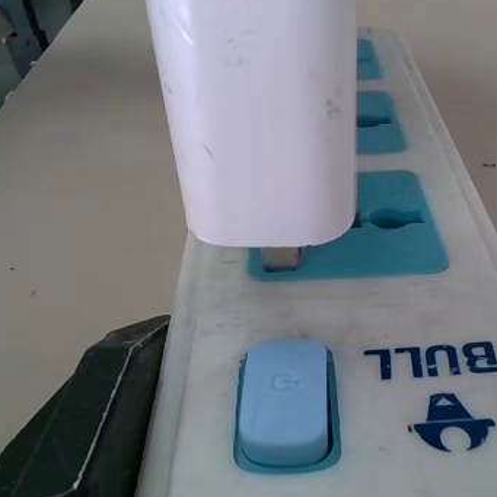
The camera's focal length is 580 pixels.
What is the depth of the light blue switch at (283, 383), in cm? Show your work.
Real size ≈ 1.7 cm
Opposite edges: (283, 338), (283, 465)
Apparent size = 465 - 338 = 127 px
Depth = focal length · real size / apparent size = 580 · 1.7 / 127 = 7.8 cm
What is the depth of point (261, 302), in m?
0.087
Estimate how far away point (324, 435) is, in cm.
6.8
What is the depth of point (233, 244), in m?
0.081
